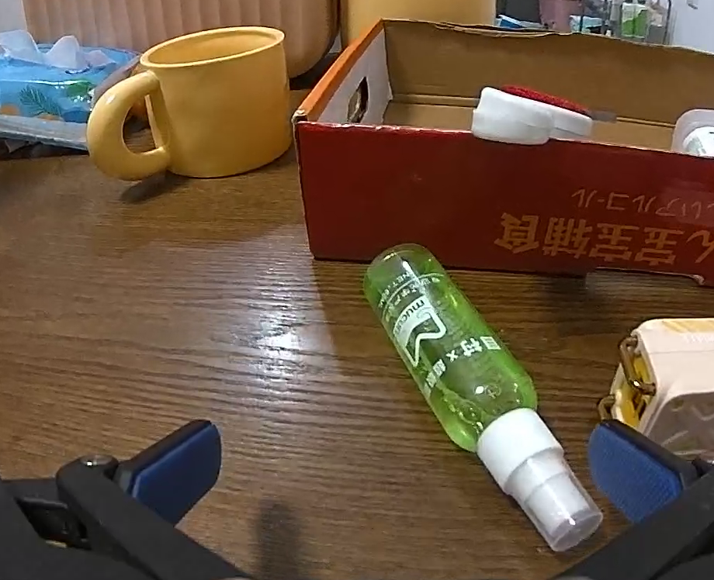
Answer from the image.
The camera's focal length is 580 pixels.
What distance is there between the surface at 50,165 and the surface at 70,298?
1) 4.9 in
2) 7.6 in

2)

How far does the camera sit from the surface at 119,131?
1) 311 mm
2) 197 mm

1)

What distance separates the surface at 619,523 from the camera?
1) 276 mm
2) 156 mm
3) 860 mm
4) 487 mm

2)

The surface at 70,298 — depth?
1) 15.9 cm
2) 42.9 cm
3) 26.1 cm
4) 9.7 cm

3)

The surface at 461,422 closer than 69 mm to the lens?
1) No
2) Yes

1)

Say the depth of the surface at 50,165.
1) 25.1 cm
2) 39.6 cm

2)

